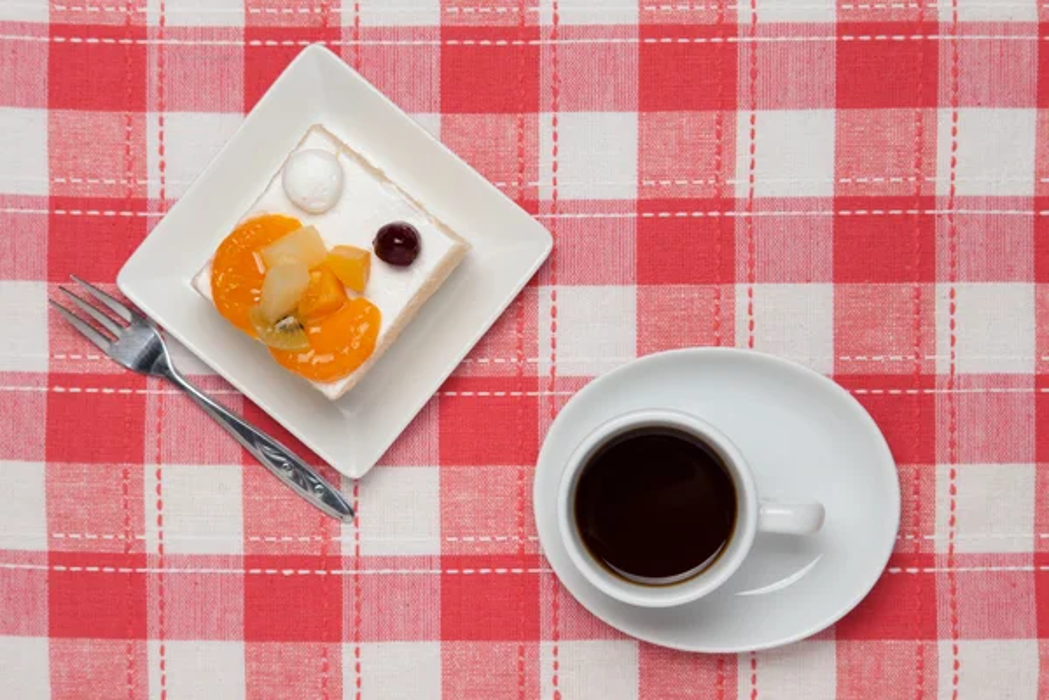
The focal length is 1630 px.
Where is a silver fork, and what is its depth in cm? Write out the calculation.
Position in the image: (156, 363)
Opposite edges: (62, 289), (352, 520)
Span in the image = sqrt((352 - 62)^2 + (520 - 289)^2) = 371 px
True span: about 14.6 cm
Depth = focal length * true span / span in the image = 1630 * 14.6 / 371 = 64.1 cm
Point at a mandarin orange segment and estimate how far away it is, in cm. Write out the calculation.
Position in the image: (245, 266)
Opposite edges: (226, 319), (266, 214)
Span in the image = sqrt((266 - 226)^2 + (319 - 214)^2) = 112 px
True span: about 4.2 cm
Depth = focal length * true span / span in the image = 1630 * 4.2 / 112 = 61.1 cm
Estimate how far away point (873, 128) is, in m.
0.643
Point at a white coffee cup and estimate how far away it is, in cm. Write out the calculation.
Position in the image: (736, 543)
Opposite edges: (558, 508), (820, 518)
Span in the image = sqrt((820 - 558)^2 + (518 - 508)^2) = 262 px
True span: about 9.6 cm
Depth = focal length * true span / span in the image = 1630 * 9.6 / 262 = 59.7 cm
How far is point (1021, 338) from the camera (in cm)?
64.7
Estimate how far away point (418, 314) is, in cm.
64.3
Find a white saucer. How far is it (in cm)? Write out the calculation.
Position in the image: (780, 461)
Opposite edges: (567, 405), (885, 562)
Span in the image = sqrt((885 - 567)^2 + (562 - 405)^2) = 355 px
True span: about 13.6 cm
Depth = focal length * true span / span in the image = 1630 * 13.6 / 355 = 62.4 cm
